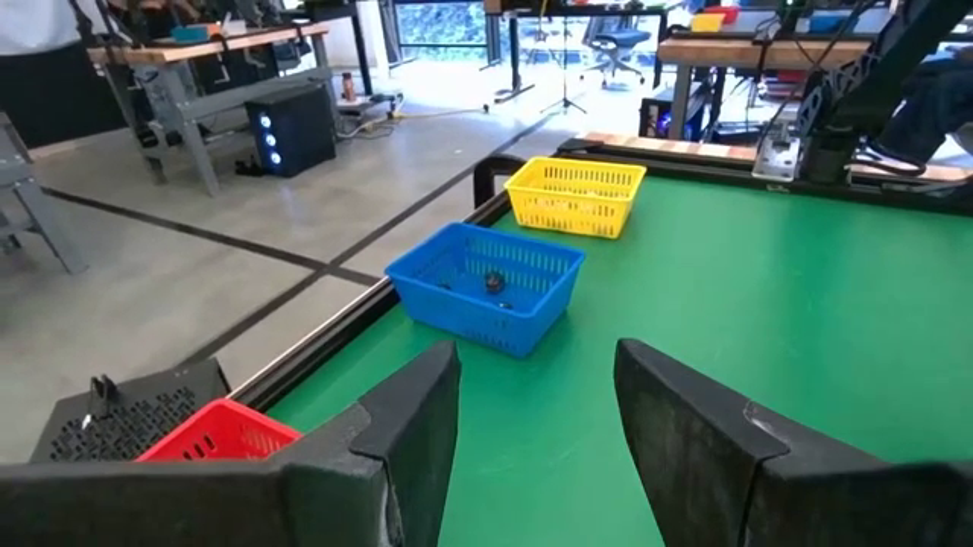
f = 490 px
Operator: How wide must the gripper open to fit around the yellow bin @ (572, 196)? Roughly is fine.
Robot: Approximately 15 cm.
